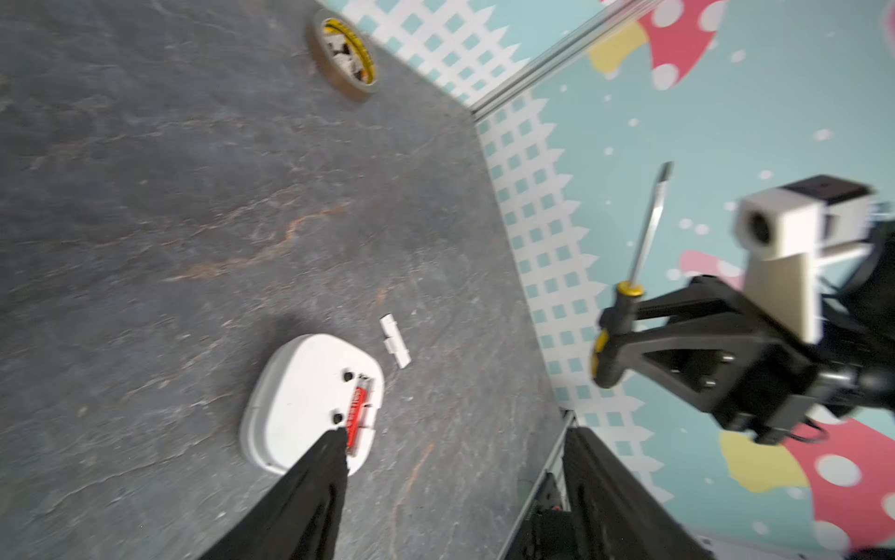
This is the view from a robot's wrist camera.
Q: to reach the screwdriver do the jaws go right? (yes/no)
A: yes
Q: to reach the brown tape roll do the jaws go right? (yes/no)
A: no
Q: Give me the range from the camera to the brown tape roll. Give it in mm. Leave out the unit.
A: 389
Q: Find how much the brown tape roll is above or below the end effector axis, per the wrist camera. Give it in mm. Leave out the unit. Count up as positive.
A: 136
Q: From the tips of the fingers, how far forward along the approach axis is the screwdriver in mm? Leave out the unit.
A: 110
